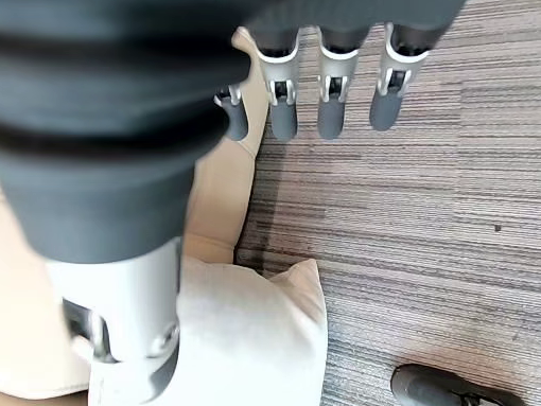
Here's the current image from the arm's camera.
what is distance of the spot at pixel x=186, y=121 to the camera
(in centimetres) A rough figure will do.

approx. 7 centimeters

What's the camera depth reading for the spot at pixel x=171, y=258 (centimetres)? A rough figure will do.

approx. 10 centimeters

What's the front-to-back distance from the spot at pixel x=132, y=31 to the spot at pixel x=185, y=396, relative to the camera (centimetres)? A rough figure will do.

approx. 28 centimeters

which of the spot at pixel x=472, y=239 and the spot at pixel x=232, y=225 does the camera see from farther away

the spot at pixel x=232, y=225

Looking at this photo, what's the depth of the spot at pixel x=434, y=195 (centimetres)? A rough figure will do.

approx. 59 centimeters

